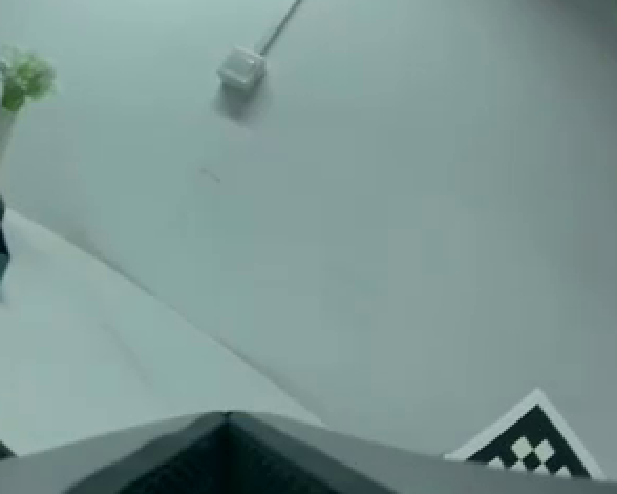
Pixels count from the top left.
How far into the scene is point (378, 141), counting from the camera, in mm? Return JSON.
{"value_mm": 721}

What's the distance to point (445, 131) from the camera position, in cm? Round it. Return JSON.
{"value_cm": 73}

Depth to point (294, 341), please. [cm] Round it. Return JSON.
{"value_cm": 67}

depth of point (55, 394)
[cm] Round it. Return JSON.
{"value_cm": 21}

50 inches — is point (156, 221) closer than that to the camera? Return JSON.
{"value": true}

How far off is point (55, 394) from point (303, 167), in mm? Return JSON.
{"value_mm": 630}

